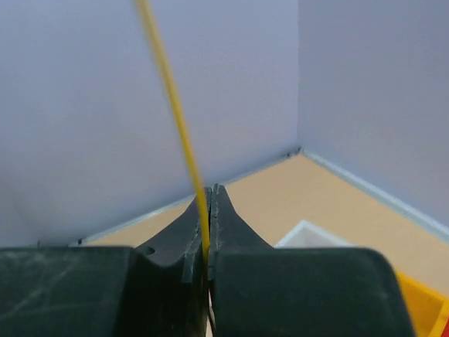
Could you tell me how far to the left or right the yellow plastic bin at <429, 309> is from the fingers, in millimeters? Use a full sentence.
The TCP must translate sideways to align with the yellow plastic bin at <429, 309>, by 284 mm to the right.
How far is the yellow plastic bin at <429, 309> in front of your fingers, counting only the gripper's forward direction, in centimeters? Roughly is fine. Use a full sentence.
The gripper's remaining advance to be level with the yellow plastic bin at <429, 309> is 2 cm.
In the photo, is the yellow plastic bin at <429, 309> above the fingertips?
No.
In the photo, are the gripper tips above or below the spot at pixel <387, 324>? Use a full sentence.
In the photo, the gripper tips are above the spot at pixel <387, 324>.
